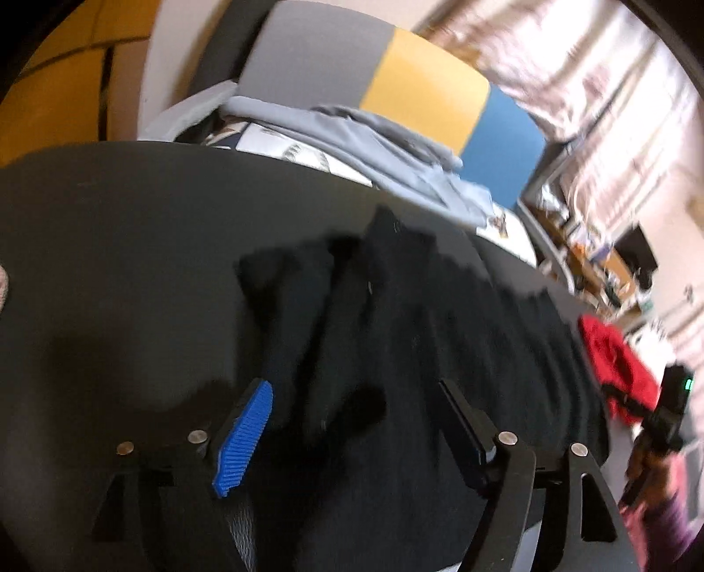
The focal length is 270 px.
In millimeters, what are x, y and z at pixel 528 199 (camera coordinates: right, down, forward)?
(973, -590, 1168)

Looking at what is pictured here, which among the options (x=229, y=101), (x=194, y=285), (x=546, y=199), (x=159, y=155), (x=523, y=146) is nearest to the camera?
(x=194, y=285)

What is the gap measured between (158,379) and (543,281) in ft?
2.162

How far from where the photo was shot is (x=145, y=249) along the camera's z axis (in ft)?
0.554

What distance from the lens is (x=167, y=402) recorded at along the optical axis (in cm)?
12.4

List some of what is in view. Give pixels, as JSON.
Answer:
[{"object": "cloth", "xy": [396, 335]}]

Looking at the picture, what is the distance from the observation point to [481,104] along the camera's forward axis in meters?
0.686

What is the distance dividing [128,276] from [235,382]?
0.117 m

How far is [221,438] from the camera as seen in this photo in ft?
0.219

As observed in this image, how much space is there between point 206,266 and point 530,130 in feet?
4.106

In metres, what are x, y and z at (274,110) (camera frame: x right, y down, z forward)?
(-0.195, -0.500, 0.539)

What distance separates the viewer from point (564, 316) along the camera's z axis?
1.487ft

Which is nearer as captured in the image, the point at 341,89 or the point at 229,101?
the point at 229,101

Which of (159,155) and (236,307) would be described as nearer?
(236,307)

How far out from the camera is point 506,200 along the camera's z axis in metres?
0.954

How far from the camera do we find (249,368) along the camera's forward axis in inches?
6.21

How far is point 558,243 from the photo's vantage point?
1.132 meters

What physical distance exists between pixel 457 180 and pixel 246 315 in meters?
0.841
